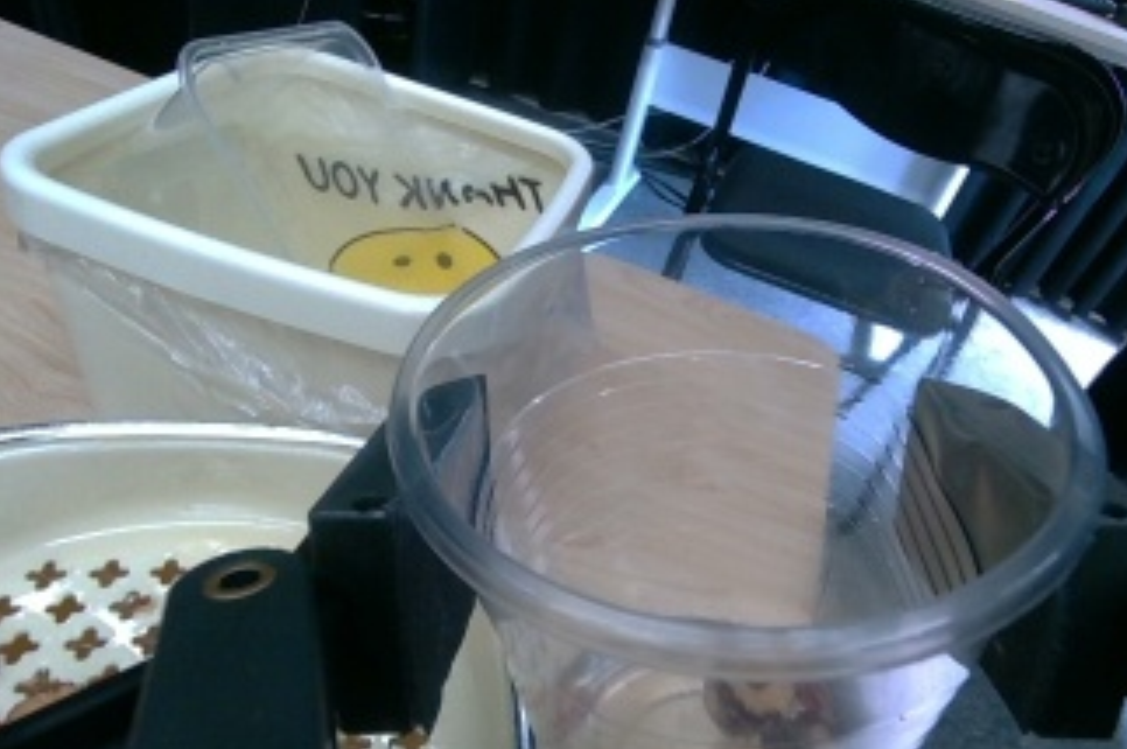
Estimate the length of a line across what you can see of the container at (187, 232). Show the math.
Actual span ≈ 19.4 cm
Opposite edges: (71, 331), (562, 135)
Span in pixels = √((562 - 71)² + (331 - 135)²) = 529 px
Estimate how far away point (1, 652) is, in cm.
16.1
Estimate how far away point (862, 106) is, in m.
0.893
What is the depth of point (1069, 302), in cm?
206.4
